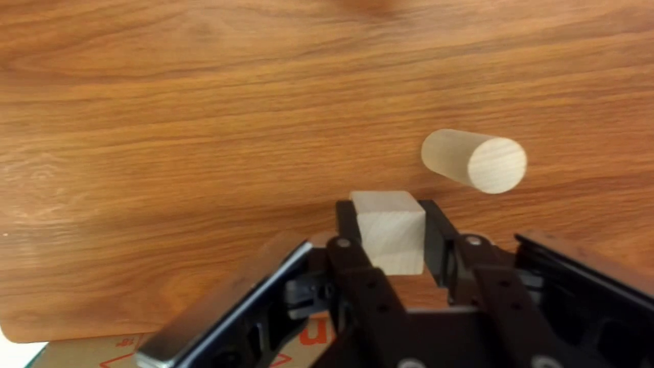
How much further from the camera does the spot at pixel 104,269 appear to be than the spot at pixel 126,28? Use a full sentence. The difference in camera distance, the spot at pixel 104,269 minus the spot at pixel 126,28, is 1.9 in.
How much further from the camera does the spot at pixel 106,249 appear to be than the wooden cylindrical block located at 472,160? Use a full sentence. The difference in camera distance, the spot at pixel 106,249 minus the wooden cylindrical block located at 472,160, is 3.5 in.
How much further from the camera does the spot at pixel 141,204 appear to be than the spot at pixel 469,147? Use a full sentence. The difference in camera distance, the spot at pixel 141,204 minus the spot at pixel 469,147, is 2.9 in.
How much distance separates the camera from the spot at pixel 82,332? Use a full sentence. The image puts the spot at pixel 82,332 at a depth of 12.3 in.
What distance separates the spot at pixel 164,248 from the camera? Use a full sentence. Relative to the camera, the spot at pixel 164,248 sits at a depth of 11.4 in.
